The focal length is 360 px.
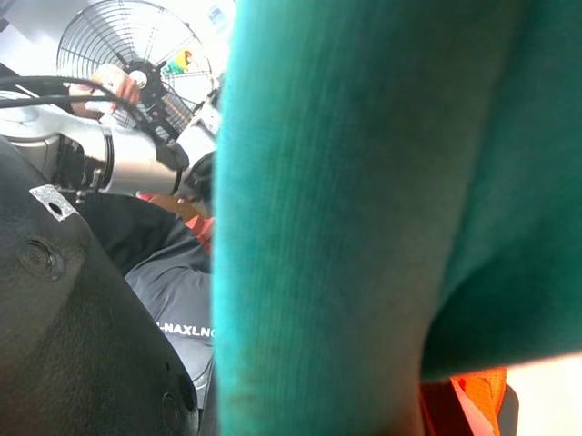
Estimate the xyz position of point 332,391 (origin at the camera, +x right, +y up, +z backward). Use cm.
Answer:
(0.8, -3.2, -6.6)

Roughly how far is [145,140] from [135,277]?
0.475 meters

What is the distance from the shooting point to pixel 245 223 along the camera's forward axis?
0.063m

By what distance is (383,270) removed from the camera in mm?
62

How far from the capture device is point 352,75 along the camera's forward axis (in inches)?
2.08

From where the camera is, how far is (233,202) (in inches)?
2.52

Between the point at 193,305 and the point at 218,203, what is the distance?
2.251ft

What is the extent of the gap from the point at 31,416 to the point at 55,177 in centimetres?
21.6

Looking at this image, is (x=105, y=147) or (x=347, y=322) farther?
(x=105, y=147)

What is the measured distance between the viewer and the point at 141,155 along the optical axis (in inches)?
13.83

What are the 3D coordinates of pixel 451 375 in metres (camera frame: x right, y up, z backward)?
(0.037, -0.035, -0.080)

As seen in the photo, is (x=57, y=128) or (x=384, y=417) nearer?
(x=384, y=417)

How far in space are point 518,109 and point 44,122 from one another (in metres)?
0.335

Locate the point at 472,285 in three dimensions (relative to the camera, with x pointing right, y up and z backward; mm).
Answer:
(38, -14, -73)

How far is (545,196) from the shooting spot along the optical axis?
0.066 meters

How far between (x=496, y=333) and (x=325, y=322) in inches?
1.58

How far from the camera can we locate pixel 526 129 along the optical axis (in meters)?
0.062

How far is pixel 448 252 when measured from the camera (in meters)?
0.067

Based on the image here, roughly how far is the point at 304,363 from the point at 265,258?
0.068ft

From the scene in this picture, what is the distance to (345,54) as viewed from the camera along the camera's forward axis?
0.052 metres
